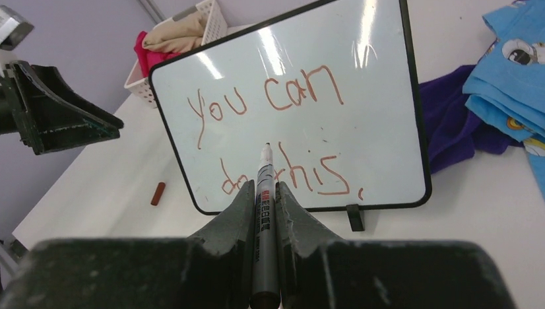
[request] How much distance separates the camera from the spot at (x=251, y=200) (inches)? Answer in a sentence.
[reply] The range from the camera to the spot at (x=251, y=200) is 4.5 inches.
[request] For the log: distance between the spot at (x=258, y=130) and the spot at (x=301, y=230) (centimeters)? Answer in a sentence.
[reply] The Euclidean distance from the spot at (x=258, y=130) to the spot at (x=301, y=230) measures 24.4 centimeters.
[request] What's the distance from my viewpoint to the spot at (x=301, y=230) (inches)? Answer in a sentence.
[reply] The z-distance from the camera to the spot at (x=301, y=230) is 3.3 inches.
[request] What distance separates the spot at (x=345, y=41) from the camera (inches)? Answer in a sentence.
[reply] The estimated depth of the spot at (x=345, y=41) from the camera is 10.1 inches.
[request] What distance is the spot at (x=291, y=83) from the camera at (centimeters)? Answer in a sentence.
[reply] The estimated depth of the spot at (x=291, y=83) from the camera is 28.9 centimeters.
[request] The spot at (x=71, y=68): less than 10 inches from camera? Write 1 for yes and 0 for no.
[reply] 0
